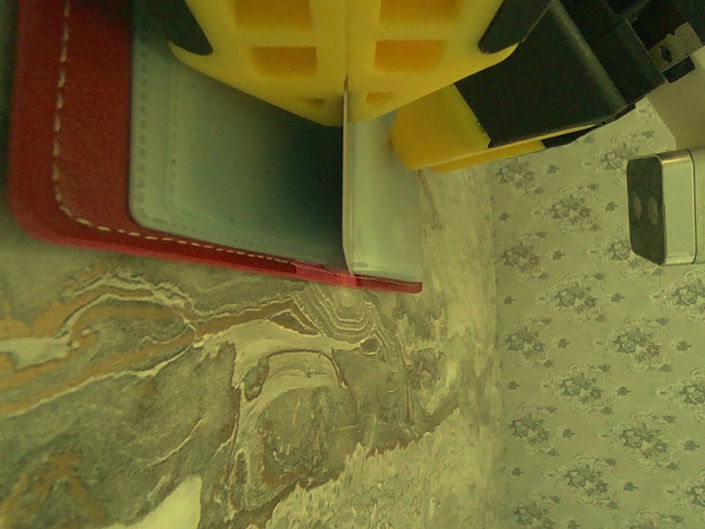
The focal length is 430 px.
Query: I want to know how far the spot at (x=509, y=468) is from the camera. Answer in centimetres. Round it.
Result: about 58cm
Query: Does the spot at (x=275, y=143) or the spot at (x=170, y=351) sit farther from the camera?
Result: the spot at (x=275, y=143)
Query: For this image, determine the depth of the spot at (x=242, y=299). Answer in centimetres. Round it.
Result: about 9cm
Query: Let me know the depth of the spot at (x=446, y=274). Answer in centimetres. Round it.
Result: about 27cm
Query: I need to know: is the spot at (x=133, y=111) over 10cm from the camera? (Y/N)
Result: N
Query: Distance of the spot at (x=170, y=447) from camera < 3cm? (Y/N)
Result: N
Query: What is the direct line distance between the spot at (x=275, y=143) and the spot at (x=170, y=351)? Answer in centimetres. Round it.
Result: about 5cm
